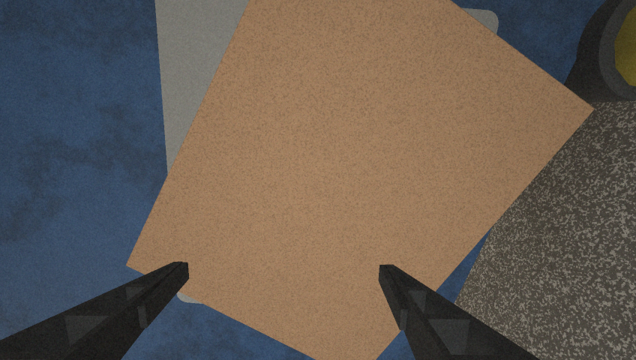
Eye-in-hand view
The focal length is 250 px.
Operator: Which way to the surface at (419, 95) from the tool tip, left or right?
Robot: Right, that's it.
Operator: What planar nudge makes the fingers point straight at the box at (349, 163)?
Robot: You'd go 34 millimetres to the right and 31 millimetres up.
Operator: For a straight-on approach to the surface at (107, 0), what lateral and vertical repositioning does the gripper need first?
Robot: Just 159 millimetres to the left and 158 millimetres up.
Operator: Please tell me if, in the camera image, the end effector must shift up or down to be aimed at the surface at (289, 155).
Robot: Head up to aim at the surface at (289, 155).
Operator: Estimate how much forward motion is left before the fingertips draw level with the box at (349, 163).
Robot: Something like 75 millimetres.
